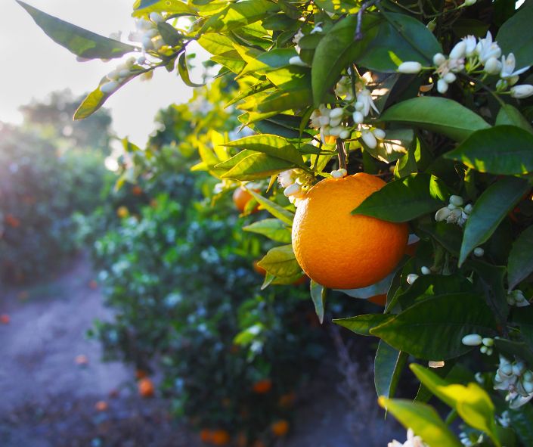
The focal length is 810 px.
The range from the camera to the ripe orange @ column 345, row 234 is 0.54 m.
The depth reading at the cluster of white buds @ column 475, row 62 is 0.51 m.
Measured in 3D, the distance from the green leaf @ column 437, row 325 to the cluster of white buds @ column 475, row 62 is 0.17 m.
